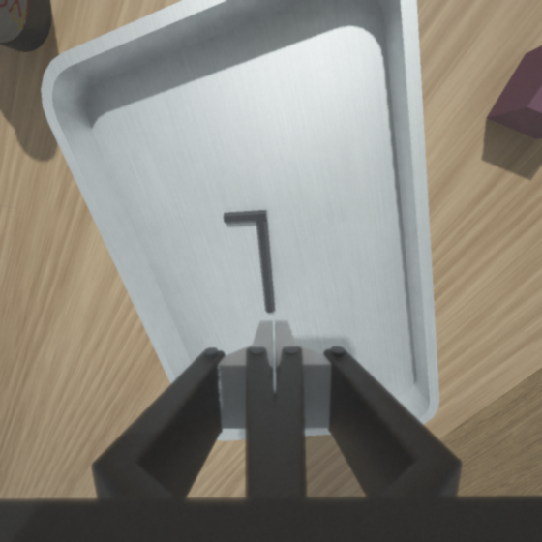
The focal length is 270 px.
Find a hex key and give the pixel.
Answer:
(262,249)

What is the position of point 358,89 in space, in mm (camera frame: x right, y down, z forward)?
(50, -104, 156)

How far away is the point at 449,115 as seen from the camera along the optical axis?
0.157 metres

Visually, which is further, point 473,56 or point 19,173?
point 19,173

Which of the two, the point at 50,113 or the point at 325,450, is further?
the point at 325,450

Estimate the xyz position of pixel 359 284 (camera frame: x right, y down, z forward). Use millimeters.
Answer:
(65, 10, 198)

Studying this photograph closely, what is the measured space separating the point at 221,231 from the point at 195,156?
52mm

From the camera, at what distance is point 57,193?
0.206 metres

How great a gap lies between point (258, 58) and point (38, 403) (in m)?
0.394

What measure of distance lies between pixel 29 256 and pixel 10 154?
0.266 feet

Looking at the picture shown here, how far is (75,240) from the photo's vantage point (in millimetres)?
219

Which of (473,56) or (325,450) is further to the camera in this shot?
(325,450)

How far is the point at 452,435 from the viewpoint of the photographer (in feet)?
4.302

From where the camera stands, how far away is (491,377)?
0.708ft

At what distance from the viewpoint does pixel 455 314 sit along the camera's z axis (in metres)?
0.200

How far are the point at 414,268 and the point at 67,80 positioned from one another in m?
0.235

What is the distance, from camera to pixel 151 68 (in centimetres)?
16.5

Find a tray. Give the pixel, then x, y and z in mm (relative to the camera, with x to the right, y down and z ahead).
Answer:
(278, 146), at (5, -79, 172)

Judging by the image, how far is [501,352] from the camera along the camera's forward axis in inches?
8.14
